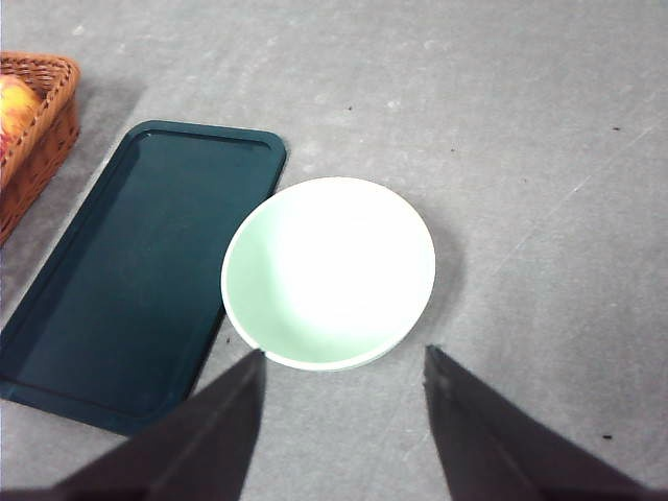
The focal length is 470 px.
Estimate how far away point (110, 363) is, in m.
0.34
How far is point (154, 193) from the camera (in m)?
0.41
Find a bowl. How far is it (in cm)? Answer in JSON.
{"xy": [329, 271], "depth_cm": 35.8}
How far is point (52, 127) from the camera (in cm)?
41.6
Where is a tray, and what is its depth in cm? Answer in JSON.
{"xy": [135, 271], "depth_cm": 37.3}
